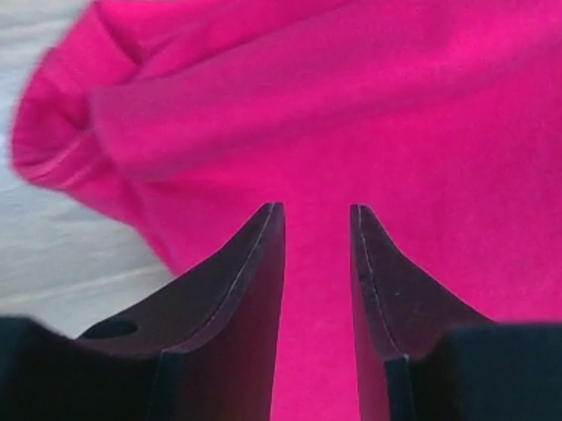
Operator: Tell me how much farther the gripper must advance to line up with the red fabric at (454, 71). In inches, please.
Robot: 2.8 inches
Operator: I need to center on the red fabric at (454, 71). Shift left or right?
Robot: right
